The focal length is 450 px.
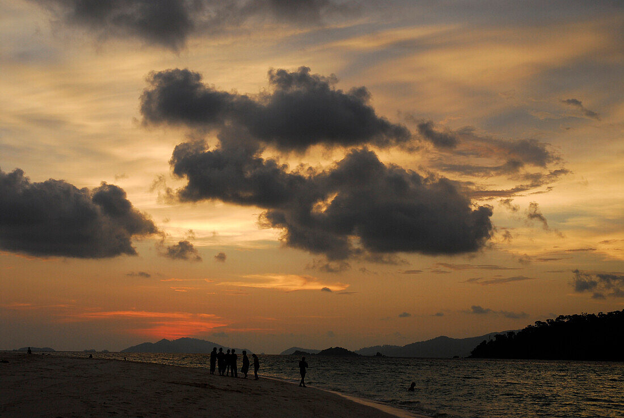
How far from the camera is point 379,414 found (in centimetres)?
3262

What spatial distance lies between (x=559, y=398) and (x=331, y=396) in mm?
34812

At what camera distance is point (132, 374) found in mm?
32531

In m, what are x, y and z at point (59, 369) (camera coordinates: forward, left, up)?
(30.00, 16.67, -10.57)

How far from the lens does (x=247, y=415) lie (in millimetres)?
22391

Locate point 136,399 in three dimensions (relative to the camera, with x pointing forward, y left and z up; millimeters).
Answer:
(21391, 8232, -8953)

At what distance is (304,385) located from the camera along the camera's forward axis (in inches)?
1914

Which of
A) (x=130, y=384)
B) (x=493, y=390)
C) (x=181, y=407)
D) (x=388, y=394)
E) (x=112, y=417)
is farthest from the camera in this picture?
(x=493, y=390)

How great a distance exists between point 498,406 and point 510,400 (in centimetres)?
839

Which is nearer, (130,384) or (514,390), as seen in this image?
(130,384)

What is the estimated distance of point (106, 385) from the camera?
24656 millimetres

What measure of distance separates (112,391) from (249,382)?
63.7 ft

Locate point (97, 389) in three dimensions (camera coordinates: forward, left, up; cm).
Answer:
(2250, 1060, -894)

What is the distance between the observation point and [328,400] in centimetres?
3691

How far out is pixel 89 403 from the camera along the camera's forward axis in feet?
61.4

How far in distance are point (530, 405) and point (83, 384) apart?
150 feet

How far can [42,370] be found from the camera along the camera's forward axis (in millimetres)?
28578

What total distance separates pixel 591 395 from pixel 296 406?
5458cm

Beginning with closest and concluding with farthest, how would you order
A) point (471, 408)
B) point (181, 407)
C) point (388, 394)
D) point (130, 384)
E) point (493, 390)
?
point (181, 407)
point (130, 384)
point (471, 408)
point (388, 394)
point (493, 390)

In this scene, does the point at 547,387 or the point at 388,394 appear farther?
the point at 547,387

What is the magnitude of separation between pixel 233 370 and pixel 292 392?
697 cm

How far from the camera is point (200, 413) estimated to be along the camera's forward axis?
20.6 m

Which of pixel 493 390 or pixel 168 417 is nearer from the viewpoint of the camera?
pixel 168 417
